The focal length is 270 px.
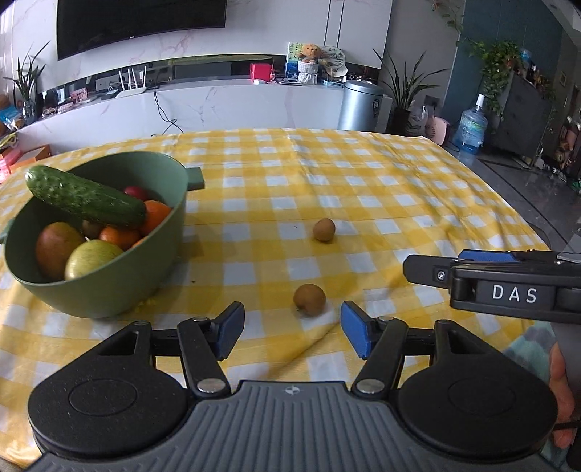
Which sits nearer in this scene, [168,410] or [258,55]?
[168,410]

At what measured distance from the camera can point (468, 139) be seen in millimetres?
1987

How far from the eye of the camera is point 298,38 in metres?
1.491

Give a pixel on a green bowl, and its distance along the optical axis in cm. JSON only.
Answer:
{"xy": [109, 291], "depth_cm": 15.5}

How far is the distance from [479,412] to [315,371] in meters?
0.161

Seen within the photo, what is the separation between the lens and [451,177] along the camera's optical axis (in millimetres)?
486

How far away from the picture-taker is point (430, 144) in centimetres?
63.0

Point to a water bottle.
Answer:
(470, 127)

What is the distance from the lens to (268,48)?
1504 mm

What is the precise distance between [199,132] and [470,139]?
8.055 feet

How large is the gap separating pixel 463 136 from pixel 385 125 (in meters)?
0.911

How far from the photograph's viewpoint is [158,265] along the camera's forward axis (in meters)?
0.191

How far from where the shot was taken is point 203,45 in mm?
1384

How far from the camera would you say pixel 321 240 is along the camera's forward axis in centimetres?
30.0

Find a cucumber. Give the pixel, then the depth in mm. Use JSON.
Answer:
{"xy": [84, 196], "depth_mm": 191}

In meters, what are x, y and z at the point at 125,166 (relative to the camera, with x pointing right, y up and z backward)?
(-0.194, 0.089, -0.265)

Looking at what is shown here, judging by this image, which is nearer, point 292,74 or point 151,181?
point 151,181

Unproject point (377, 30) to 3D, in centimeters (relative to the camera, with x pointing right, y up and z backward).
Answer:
(65.3, 160.5, -151.0)

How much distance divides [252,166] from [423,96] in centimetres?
232.1

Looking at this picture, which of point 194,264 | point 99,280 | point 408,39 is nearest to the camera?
point 99,280
